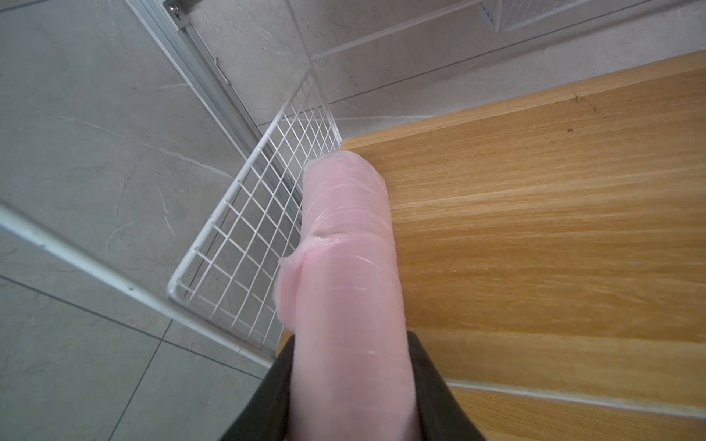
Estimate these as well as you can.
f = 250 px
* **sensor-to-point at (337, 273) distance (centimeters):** 8.1
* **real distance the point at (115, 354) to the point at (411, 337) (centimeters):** 28.7
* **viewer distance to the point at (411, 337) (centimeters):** 8.8
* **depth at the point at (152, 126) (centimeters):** 29.0
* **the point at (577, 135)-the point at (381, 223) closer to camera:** point at (381, 223)
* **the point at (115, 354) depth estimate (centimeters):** 22.6
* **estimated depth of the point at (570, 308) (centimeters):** 10.0
